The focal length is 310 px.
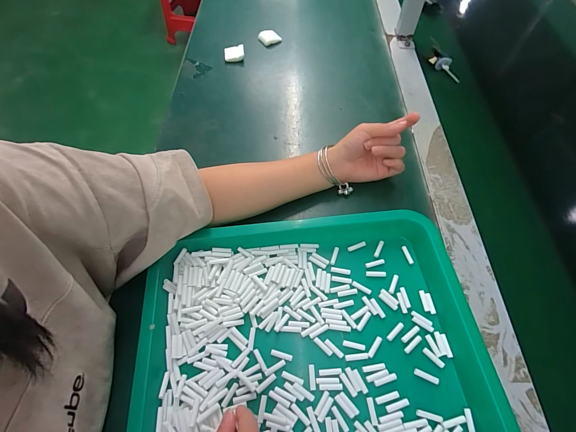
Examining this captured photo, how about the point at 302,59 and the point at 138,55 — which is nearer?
the point at 302,59

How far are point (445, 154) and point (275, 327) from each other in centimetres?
35.1

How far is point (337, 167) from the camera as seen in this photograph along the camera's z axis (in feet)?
1.33

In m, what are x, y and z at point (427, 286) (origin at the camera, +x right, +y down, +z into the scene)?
(0.158, 0.080, 0.351)

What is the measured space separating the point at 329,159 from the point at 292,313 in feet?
0.66

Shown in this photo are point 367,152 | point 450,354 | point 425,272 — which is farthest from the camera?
point 367,152

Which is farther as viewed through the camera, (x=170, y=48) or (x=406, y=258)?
(x=170, y=48)

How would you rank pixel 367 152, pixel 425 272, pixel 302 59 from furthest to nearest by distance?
pixel 302 59 → pixel 367 152 → pixel 425 272

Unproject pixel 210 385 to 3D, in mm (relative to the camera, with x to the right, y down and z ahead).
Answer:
(-74, 163, 298)

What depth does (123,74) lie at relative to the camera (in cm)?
171.6

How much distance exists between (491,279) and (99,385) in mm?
426

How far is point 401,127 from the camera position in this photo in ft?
1.27

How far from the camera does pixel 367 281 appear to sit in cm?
35.5

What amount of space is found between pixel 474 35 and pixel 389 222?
1.16 m

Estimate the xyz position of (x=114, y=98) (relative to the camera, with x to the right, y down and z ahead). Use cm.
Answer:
(-92.2, -62.3, 164.8)

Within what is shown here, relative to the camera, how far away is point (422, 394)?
29.7 centimetres

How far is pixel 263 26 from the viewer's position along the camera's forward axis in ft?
2.06

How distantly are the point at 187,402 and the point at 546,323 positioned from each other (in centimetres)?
42.3

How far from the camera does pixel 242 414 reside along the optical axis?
259 millimetres

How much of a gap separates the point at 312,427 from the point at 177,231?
231mm

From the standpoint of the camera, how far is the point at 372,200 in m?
0.42

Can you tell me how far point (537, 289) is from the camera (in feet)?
1.34

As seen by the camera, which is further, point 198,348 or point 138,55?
point 138,55
